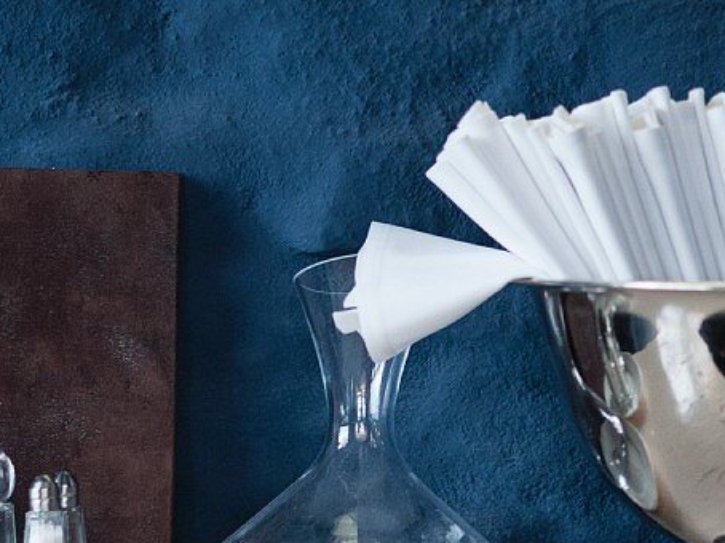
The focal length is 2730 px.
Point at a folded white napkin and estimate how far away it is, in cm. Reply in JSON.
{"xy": [419, 286], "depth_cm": 164.6}
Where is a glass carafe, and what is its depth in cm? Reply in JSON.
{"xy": [355, 516], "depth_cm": 167.0}
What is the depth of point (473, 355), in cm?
182.2
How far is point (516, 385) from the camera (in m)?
1.823
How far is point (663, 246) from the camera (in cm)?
161.7
